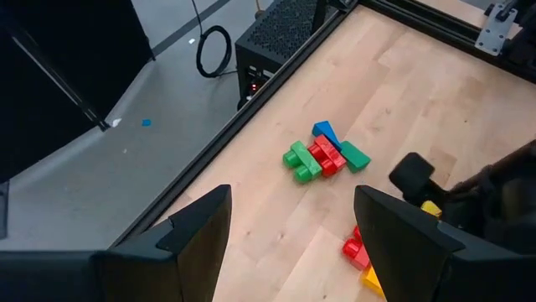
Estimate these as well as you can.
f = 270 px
Judging by the camera image, is 'the gripper is not to the left of the yellow block at column 369, row 279' true or false?
=> false
If I pad the canvas so the long green brick at column 358, row 159 ends up centred, which side needs no padding, right or left?
=> left
